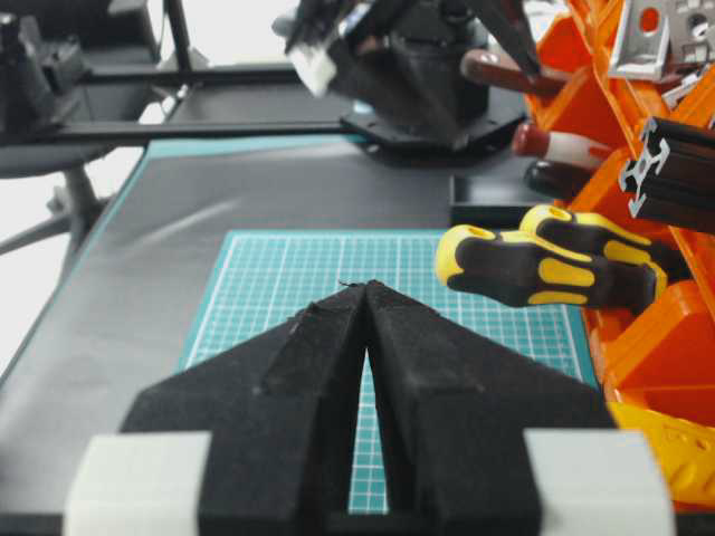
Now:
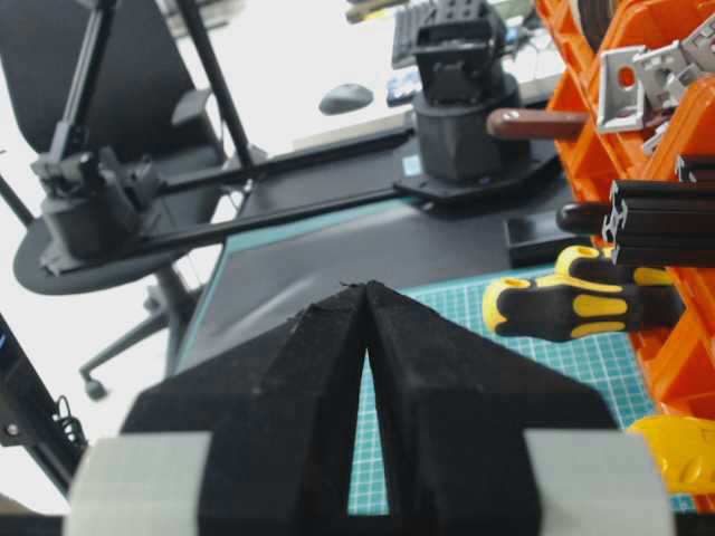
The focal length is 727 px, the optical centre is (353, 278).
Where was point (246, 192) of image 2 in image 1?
[178, 98]
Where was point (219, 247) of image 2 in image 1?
[140, 150]
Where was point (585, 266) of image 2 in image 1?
[553, 229]
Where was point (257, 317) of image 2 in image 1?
[170, 232]
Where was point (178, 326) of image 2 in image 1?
[80, 230]
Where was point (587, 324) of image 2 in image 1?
[548, 291]
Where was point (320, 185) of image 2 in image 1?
[260, 106]
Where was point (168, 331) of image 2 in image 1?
[68, 235]
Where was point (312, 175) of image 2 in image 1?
[253, 94]
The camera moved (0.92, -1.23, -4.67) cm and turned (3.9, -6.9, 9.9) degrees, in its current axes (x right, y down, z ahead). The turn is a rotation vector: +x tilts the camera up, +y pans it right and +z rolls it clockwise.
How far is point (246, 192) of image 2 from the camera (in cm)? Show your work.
Match in image 1: (178, 98)
Lens distortion: small
Corrected for the turn = (178, 98) rotated by (-3.9, 6.9, -9.9) degrees = (247, 177)
Disparity in y = 177 - 192 = -15 px
Pixels from centre = 177 - 278 = -101 px
Depth = (focal length · move down - pixels from centre · move ahead) / disparity = (727 · (-1.23) - (-101) · (-4.67)) / (-15) = (-894.21 - 471.67) / (-15) = -1365.88 / (-15) = 91.1 cm
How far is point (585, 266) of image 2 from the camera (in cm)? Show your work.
Match in image 1: (553, 229)
Lens distortion: small
Corrected for the turn = (553, 229) rotated by (-3.9, 6.9, -9.9) degrees = (642, 235)
Disparity in x = 642 - 585 = 57 px
Pixels from centre = 642 - 353 = 289 px
Depth = (focal length · move right - pixels from centre · move ahead) / disparity = (727 · 0.92 - 289 · (-4.67)) / 57 = (668.84 - (-1349.63)) / 57 = 2018.47 / 57 = 35.4 cm
